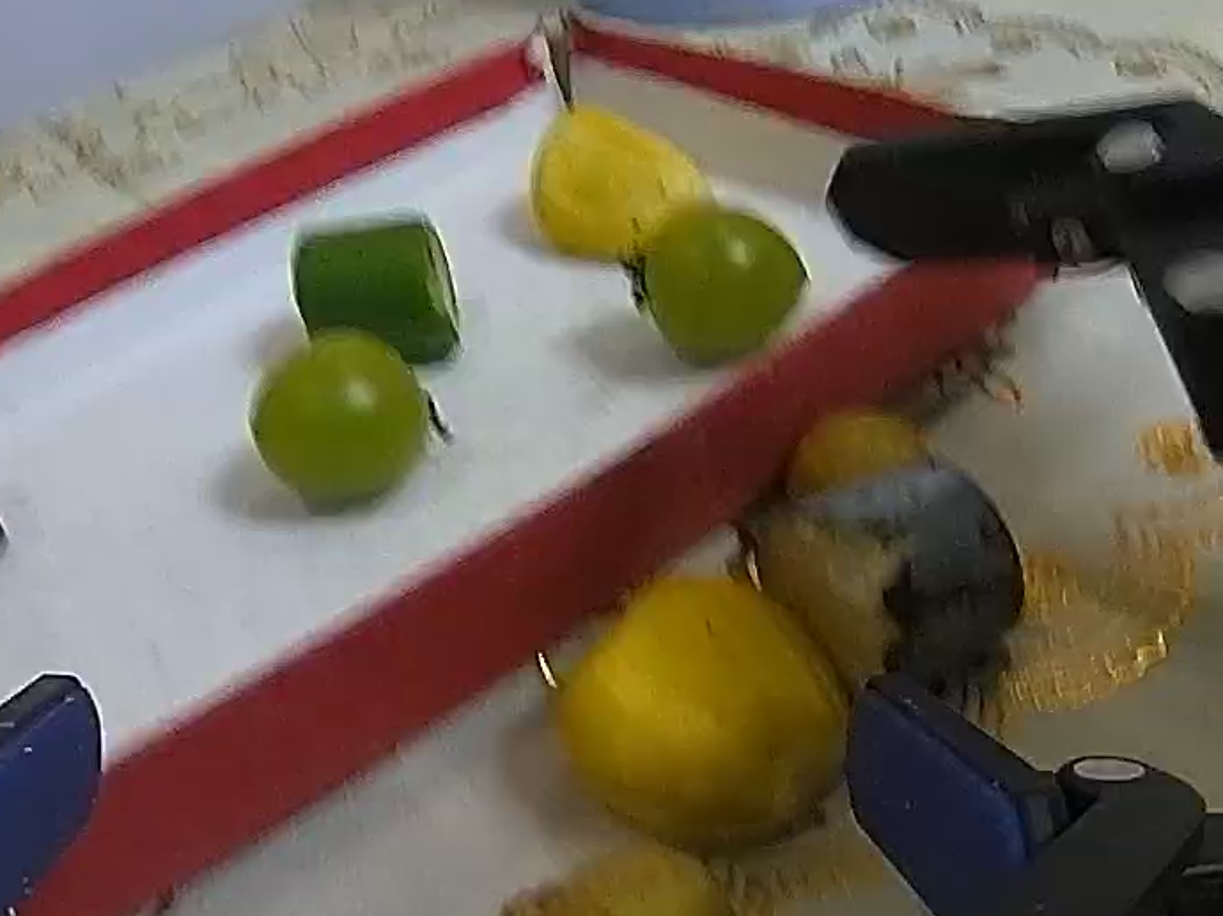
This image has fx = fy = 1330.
Q1. Can I get the width of the round yellowish fruit near [708, 713]? Report lengths in mm.
A1. 42 mm

Q2. how far away is the round yellowish fruit near [708, 713] from the camera in this shot
Report lengths in mm.
A2. 184 mm

